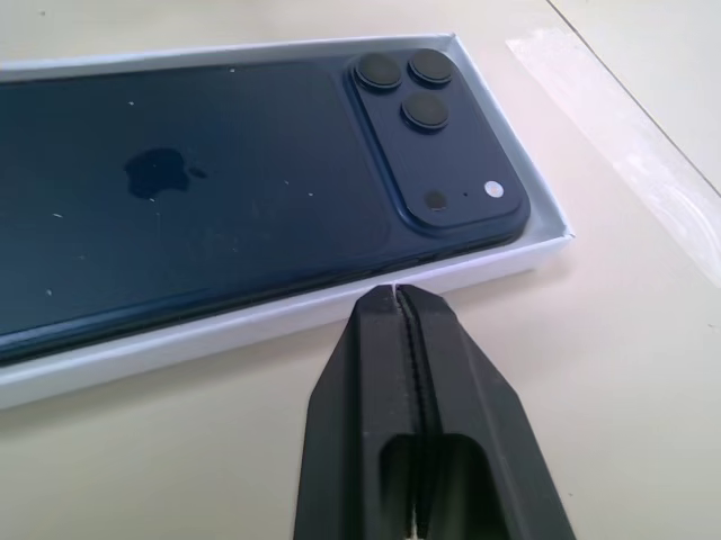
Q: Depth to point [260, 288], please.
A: It's roughly 0.12 m from the lens.
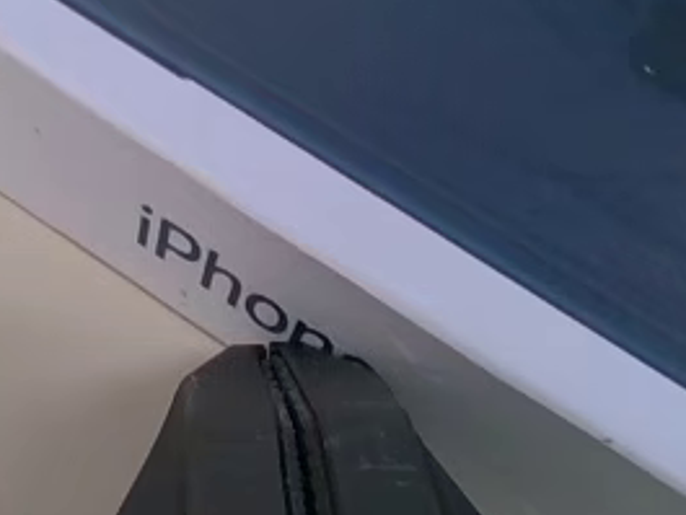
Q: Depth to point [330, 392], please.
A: It's roughly 0.08 m from the lens.
